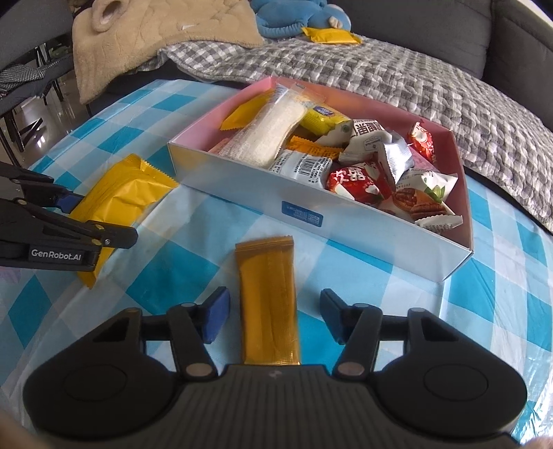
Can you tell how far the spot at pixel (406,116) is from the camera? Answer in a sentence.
The spot at pixel (406,116) sits 10.2 inches from the camera.
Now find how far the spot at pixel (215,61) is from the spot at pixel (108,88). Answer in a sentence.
Taking depth into account, the spot at pixel (108,88) and the spot at pixel (215,61) are 17.0 inches apart.
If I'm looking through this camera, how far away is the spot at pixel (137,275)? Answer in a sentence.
The depth of the spot at pixel (137,275) is 6.8 inches.
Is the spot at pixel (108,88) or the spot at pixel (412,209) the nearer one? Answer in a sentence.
Looking at the spot at pixel (108,88) and the spot at pixel (412,209), the camera sits closer to the spot at pixel (412,209).
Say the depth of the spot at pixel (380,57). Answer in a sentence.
The depth of the spot at pixel (380,57) is 15.4 inches.
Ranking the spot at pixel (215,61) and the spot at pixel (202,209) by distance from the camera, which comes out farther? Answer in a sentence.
Out of the spot at pixel (215,61) and the spot at pixel (202,209), the one further from the camera is the spot at pixel (215,61).
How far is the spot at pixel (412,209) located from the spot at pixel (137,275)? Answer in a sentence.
The straight-line distance between the spot at pixel (412,209) and the spot at pixel (137,275) is 8.2 inches.
